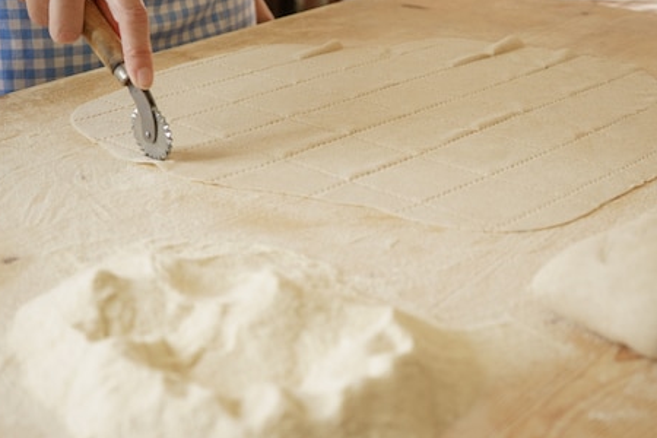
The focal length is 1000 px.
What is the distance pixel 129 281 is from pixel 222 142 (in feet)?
1.35

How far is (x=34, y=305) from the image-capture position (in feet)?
2.70

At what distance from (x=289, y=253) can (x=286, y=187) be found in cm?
16

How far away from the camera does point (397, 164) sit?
1.13 m

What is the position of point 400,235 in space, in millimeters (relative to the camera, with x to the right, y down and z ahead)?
(70, 16, 968)

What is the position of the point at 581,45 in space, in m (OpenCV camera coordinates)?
(0.40, -0.27, 1.57)

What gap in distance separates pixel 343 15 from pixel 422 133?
587 mm

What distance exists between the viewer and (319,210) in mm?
1025

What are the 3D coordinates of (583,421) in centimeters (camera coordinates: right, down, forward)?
(18, 14, 70)

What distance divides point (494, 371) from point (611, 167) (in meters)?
0.44

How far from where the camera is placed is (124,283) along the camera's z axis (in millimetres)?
815

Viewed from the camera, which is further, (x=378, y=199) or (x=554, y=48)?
(x=554, y=48)

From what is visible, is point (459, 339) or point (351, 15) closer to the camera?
point (459, 339)

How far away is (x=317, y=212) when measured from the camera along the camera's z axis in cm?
102

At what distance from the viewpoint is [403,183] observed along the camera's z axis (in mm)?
1081

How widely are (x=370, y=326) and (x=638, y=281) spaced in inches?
8.5

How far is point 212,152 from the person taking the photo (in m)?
1.17

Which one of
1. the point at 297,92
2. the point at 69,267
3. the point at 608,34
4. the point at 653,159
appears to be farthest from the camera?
the point at 608,34

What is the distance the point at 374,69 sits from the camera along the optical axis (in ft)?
4.75

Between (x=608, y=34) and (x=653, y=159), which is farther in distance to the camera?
(x=608, y=34)

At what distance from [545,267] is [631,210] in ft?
0.68

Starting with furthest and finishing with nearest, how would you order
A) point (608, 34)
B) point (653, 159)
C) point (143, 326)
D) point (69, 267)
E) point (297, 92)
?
point (608, 34), point (297, 92), point (653, 159), point (69, 267), point (143, 326)

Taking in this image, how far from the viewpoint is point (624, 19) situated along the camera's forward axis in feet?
5.58
